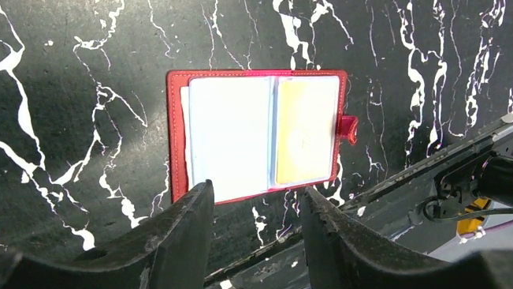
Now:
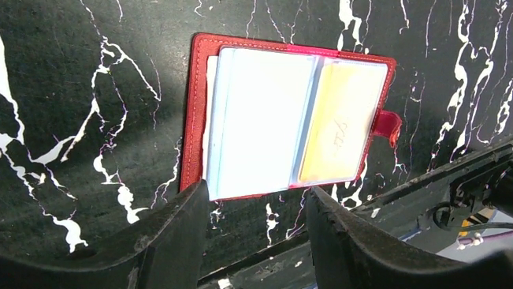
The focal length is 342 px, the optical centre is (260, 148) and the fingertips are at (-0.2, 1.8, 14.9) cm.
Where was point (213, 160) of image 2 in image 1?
[196, 171]
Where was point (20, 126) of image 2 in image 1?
[41, 156]
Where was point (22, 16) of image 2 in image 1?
[38, 75]
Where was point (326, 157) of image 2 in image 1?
[297, 161]
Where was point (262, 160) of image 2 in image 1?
[240, 167]
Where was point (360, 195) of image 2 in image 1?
[341, 194]
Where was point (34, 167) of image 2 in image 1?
[54, 188]
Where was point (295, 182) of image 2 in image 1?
[273, 185]
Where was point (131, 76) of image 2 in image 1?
[122, 109]
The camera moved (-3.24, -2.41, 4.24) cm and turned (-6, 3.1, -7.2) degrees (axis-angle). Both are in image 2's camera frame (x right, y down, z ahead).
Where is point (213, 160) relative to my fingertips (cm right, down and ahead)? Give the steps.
In image 1: (196, 171)
Lens distortion: small
Corrected for the turn = (196, 171) rotated by (6, -3.1, 7.2) degrees = (177, 126)
Parallax in x = 177 - 213 = -36 px
Pixels from centre = 177 - 260 = -83 px
Depth = (focal length * move right - pixels from centre * move ahead) / parallax = (342 * (-3.24) - (-83) * 4.24) / (-36) = (-1108.08 - (-351.92)) / (-36) = -756.16 / (-36) = 21.0 cm
Right of the camera = (x - centre x) * depth / focal length = (213 - 260) * 21.0 / 342 = -2.9 cm
Down from the camera = (y - centre y) * depth / focal length = (160 - 148) * 21.0 / 342 = 0.7 cm
From the fingertips = (right, down, depth) - fingertips = (-2.9, 0.7, 21.0) - (-0.2, 1.8, 14.9) = (-2.7, -1.1, 6.1) cm
Would closing now pinch that exact spot? no
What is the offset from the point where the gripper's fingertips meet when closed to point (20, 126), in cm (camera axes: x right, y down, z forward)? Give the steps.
In image 1: (41, 156)
Lens distortion: small
Corrected for the turn = (41, 156) rotated by (6, -3.1, 7.2) degrees = (15, 90)
Parallax in y = 90 - 126 = -36 px
Pixels from centre = 90 - 148 = -58 px
Depth = (focal length * move down - pixels from centre * move ahead) / parallax = (342 * (-2.41) - (-58) * 4.24) / (-36) = (-824.22 - (-245.92)) / (-36) = -578.3 / (-36) = 16.1 cm
Right of the camera: about -11.5 cm
Down from the camera: about -1.0 cm
From the fingertips = (right, down, depth) - fingertips = (-11.5, -1.0, 16.1) - (-0.2, 1.8, 14.9) = (-11.3, -2.8, 1.2) cm
Would closing now pinch that exact spot? no
